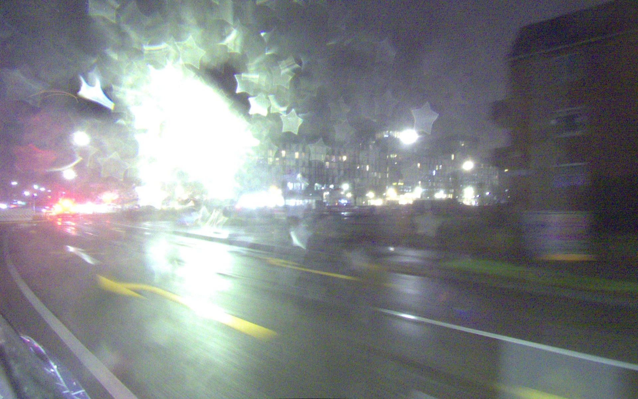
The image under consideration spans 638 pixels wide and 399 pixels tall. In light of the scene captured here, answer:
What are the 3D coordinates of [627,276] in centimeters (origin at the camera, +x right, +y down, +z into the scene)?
(602, 146, 636)

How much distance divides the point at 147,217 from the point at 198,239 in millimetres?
24243

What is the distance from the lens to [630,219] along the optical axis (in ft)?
38.6

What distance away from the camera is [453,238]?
10.6 m

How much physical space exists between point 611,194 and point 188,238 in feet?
55.6

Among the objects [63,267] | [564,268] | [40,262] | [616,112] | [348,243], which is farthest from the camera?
[616,112]

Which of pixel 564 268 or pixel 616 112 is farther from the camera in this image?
pixel 616 112

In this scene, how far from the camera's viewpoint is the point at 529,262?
801cm

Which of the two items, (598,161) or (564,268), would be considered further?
(598,161)

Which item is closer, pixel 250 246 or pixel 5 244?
pixel 250 246

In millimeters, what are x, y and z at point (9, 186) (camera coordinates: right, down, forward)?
(-26111, -986, 28389)

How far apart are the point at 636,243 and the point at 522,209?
441 inches

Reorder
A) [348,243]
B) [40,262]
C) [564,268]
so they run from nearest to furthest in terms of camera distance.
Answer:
[564,268] → [40,262] → [348,243]

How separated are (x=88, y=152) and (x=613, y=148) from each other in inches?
2074

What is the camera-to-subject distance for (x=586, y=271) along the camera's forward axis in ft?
19.7

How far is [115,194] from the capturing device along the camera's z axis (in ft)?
118

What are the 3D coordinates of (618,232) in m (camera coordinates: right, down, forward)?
(7.18, 0.78, 7.82)

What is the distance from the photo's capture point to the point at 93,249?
11202 mm

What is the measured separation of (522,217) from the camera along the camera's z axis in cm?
1825

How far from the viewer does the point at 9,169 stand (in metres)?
28.3

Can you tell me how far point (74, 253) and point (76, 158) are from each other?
136 ft

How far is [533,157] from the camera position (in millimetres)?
17950

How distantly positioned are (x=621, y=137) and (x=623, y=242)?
11.3 m
